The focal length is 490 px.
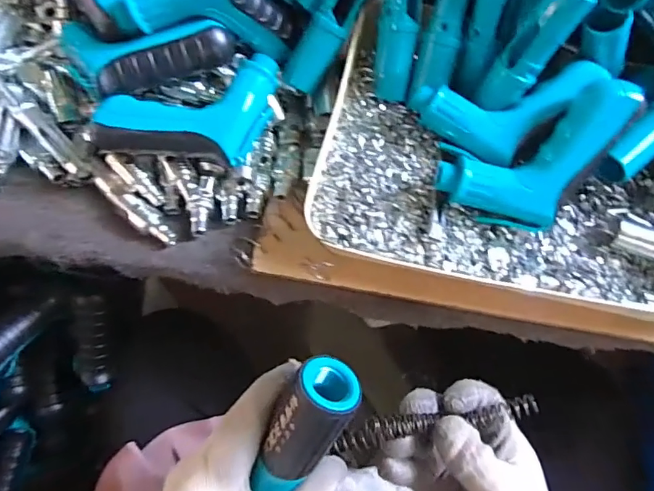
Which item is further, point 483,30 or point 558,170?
point 483,30

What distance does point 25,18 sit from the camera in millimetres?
446

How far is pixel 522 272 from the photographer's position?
0.341 m

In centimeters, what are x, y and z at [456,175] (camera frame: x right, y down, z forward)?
(9.0, -4.8, 32.9)

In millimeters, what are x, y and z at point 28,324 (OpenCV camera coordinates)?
(-286, 75, 480)

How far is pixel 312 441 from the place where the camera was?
0.250 m

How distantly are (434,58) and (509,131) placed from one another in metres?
0.083

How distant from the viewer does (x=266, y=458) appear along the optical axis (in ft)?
0.827

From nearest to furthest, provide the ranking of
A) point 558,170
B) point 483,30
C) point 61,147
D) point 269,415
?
point 269,415, point 558,170, point 483,30, point 61,147

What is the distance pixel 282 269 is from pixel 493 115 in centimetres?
19.6

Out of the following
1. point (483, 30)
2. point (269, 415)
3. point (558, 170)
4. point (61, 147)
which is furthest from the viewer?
point (61, 147)

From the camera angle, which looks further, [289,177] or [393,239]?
[289,177]

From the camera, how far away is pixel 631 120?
311mm

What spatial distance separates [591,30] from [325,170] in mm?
212

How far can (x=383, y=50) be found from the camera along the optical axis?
1.229ft

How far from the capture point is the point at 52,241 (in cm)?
39.1

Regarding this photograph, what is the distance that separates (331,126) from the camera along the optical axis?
1.240ft

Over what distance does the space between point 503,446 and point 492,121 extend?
0.717ft

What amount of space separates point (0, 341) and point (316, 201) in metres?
0.329

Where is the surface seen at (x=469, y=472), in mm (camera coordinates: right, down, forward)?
(82, 129, 277)

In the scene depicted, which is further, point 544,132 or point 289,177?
point 289,177

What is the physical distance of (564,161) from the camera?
316mm

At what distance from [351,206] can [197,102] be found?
0.163 meters
